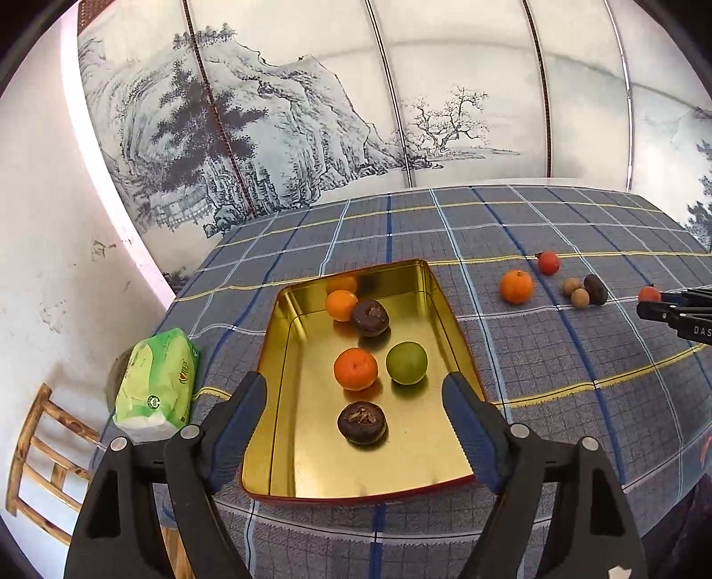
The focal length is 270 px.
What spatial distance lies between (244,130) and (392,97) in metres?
0.428

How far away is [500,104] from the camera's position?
56.4cm

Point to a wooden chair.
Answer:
(25, 438)

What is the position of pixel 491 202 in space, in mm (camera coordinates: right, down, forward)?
(291, -212, 501)

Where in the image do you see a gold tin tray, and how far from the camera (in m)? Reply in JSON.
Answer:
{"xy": [311, 472], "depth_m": 0.193}

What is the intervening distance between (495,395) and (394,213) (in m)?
0.425

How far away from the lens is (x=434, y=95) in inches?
23.04

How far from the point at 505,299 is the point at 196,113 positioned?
2.898 ft

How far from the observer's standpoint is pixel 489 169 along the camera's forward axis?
0.705 meters

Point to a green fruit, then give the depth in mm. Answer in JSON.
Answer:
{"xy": [406, 362], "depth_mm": 224}

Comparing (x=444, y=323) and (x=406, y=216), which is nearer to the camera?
(x=444, y=323)

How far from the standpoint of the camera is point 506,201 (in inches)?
19.55

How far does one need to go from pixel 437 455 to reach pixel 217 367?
244 millimetres

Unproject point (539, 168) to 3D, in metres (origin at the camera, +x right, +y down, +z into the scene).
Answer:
(0.608, -0.441, 0.669)

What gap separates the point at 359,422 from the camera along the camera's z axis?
0.651ft

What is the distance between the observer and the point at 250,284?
44.5 cm

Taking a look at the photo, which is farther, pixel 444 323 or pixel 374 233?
pixel 374 233

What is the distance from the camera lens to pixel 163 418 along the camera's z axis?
0.713ft

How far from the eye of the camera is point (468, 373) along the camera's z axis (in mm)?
201

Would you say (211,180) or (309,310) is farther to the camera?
(211,180)

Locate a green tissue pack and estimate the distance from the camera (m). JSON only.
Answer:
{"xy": [155, 382], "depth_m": 0.234}
